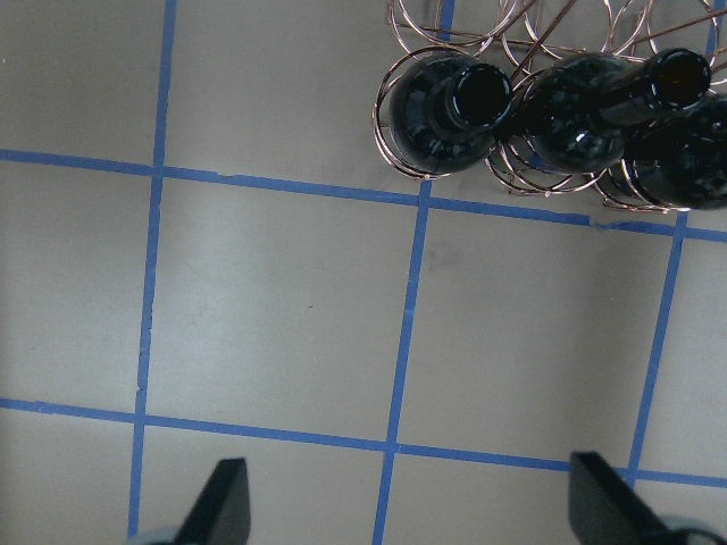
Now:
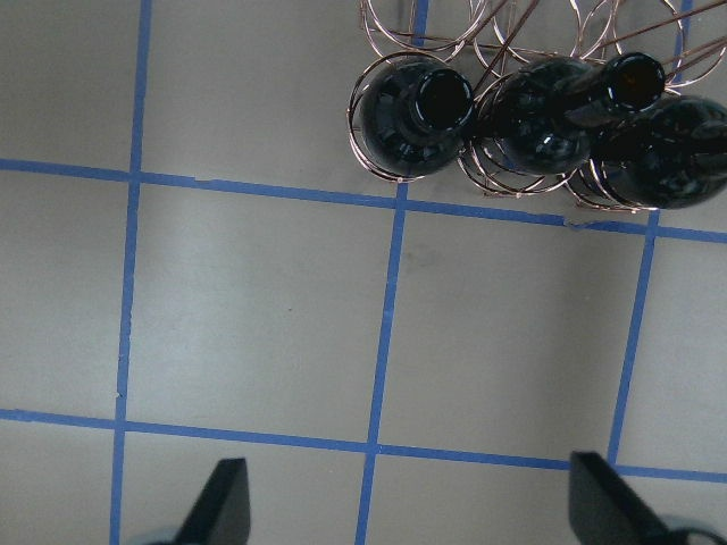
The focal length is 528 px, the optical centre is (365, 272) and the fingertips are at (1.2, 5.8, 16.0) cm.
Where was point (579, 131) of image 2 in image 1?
[614, 129]
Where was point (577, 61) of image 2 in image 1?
[613, 58]
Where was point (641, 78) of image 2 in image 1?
[685, 76]
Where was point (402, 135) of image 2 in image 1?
[433, 131]
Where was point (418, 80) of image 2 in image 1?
[455, 75]
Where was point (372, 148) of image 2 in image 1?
[400, 144]
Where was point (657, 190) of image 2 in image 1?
[692, 190]
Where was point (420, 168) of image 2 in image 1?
[448, 165]
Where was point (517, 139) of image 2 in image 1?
[549, 136]
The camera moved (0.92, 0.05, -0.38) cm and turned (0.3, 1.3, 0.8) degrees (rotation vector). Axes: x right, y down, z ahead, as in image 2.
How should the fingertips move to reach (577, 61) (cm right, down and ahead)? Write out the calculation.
In image 1: (613, 58)
Lens distortion: small
Without the rotation = (613, 58) rotated by (-0.3, -1.3, -0.8) degrees = (595, 60)
Shift in x = 595 - 577 = 18 px
Pixels from centre = 595 - 365 = 230 px
Depth = (focal length · move right - pixels from centre · move ahead) / shift = (528 · 0.92 - 230 · (-0.38)) / 18 = (485.76 - (-87.4)) / 18 = 573.16 / 18 = 31.8 cm
Right of the camera = (x - centre x) · depth / focal length = (577 - 365) · 31.8 / 528 = 12.8 cm
Down from the camera = (y - centre y) · depth / focal length = (61 - 272) · 31.8 / 528 = -12.7 cm
From the fingertips = (right, down, depth) - fingertips = (12.8, -12.7, 31.8) - (1.2, 5.8, 16.0) = (11.6, -18.5, 15.8) cm
Between the fingers? no
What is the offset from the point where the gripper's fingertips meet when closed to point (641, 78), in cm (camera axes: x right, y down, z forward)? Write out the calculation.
In image 1: (685, 76)
Lens distortion: small
Without the rotation = (685, 76) rotated by (-0.3, -1.3, -0.8) degrees = (666, 77)
Shift in x = 666 - 641 = 25 px
Pixels from centre = 666 - 365 = 301 px
Depth = (focal length · move right - pixels from centre · move ahead) / shift = (528 · 0.92 - 301 · (-0.38)) / 25 = (485.76 - (-114.38)) / 25 = 600.14 / 25 = 24.0 cm
Right of the camera = (x - centre x) · depth / focal length = (641 - 365) · 24.0 / 528 = 12.5 cm
Down from the camera = (y - centre y) · depth / focal length = (78 - 272) · 24.0 / 528 = -8.8 cm
From the fingertips = (right, down, depth) - fingertips = (12.5, -8.8, 24.0) - (1.2, 5.8, 16.0) = (11.3, -14.6, 8.0) cm
Between the fingers? no
